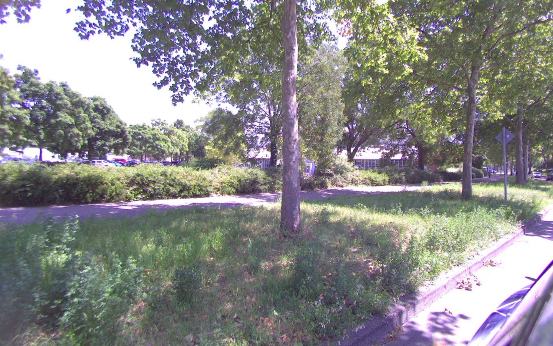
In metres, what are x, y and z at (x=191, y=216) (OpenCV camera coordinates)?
(-2.07, 1.14, 7.24)

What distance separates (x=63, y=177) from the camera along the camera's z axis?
30.5 feet

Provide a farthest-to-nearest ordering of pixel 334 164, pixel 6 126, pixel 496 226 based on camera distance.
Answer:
pixel 6 126 > pixel 334 164 > pixel 496 226

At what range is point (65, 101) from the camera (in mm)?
27658

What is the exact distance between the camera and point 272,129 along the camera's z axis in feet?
67.5

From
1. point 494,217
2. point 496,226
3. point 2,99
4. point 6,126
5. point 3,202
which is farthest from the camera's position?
point 2,99

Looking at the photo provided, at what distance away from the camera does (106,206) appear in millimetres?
9169

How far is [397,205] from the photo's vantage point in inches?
386

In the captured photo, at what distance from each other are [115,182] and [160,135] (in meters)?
47.1

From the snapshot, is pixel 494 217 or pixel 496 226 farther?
pixel 494 217

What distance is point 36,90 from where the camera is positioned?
26.7 metres

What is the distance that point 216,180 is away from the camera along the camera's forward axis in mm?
13421

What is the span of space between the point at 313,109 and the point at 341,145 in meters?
18.2

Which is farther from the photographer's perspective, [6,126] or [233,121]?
[6,126]

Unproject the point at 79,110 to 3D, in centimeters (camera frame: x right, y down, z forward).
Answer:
(-2074, -612, 3075)

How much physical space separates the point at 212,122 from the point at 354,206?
16231 millimetres

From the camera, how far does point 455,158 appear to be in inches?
1687

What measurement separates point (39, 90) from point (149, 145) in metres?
27.2

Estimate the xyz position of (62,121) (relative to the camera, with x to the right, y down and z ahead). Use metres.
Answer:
(-20.48, -4.47, 27.77)

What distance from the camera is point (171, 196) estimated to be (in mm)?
11650

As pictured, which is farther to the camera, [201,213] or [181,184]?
[181,184]

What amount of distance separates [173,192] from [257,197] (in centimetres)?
353

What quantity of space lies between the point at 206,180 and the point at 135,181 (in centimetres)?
294
